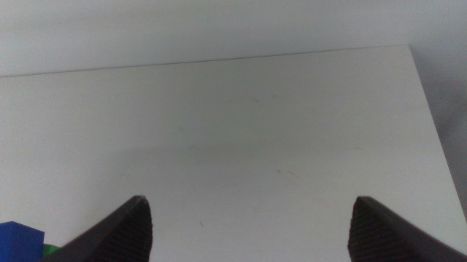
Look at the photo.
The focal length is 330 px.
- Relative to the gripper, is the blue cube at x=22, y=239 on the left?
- yep
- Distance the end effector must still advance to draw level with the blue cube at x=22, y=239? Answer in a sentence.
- I'd say 0.181 m.
